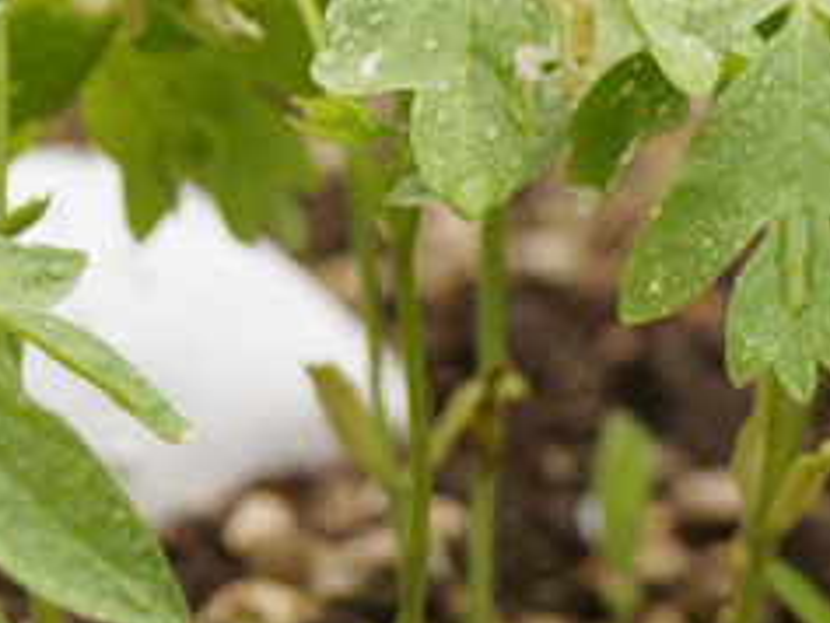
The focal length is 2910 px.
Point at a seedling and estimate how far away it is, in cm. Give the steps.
Position in the image: (618, 509)
Edges: (614, 617), (625, 411)
Apparent span = √((625 - 614)² + (617 - 411)²) = 206 px
Actual span ≈ 2.6 cm
Distance = focal length × actual span / apparent span = 2910 × 2.6 / 206 = 36.7 cm
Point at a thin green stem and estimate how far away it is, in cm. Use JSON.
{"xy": [415, 600], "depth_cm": 30.3}
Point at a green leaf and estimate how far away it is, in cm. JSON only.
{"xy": [793, 187], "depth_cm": 26.2}
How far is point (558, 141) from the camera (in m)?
0.275
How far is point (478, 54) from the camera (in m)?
0.261
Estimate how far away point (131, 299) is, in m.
0.400
